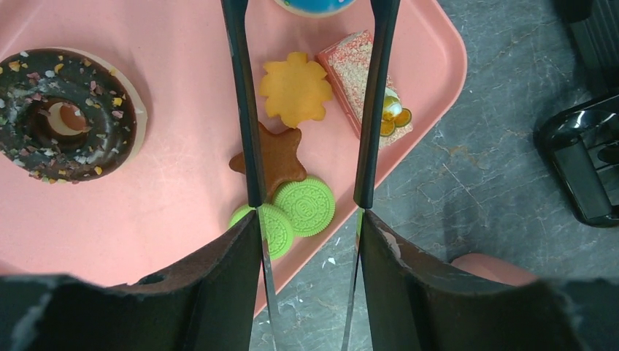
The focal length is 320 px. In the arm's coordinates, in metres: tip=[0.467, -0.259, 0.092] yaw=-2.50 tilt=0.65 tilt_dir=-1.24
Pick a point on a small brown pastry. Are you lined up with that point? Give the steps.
Small brown pastry: at (285, 170)
Spot straight below the gripper: (290, 181)
Offset right in the image ~ -0.003 m
Offset up in the image ~ 0.008 m
Image right, in the arm's axes = (cos(yaw), sin(yaw)) = (cos(-2.50), sin(-2.50)) = (-0.801, -0.598)
Image up, in the arm's axes = (-sin(yaw), cos(yaw)) = (0.598, -0.801)
Move = offset right * image right + offset up * image up = -0.003 * (-0.801, -0.598) + 0.008 * (0.598, -0.801) = (0.007, -0.005) m
Target = tip + move = (0.467, -0.259) + (0.007, -0.005) = (0.474, -0.264) m
Length of the move = sqrt(0.007**2 + (-0.005)**2) = 0.009 m
Lined up (within 0.02 m)? 0.009 < 0.02, so yes
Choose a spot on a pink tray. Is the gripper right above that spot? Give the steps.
Pink tray: at (104, 229)
Spot straight below the gripper: (290, 181)
Offset right in the image ~ -0.119 m
Offset up in the image ~ -0.029 m
Image right, in the arm's axes = (cos(yaw), sin(yaw)) = (cos(-2.50), sin(-2.50)) = (-0.801, -0.598)
Image up, in the arm's axes = (-sin(yaw), cos(yaw)) = (0.598, -0.801)
Move = offset right * image right + offset up * image up = -0.119 * (-0.801, -0.598) + (-0.029) * (0.598, -0.801) = (0.078, 0.094) m
Target = tip + move = (0.467, -0.259) + (0.078, 0.094) = (0.545, -0.165) m
Length of the move = sqrt(0.078**2 + 0.094**2) = 0.122 m
Lined up (within 0.02 m)? 0.122 >= 0.02, so no
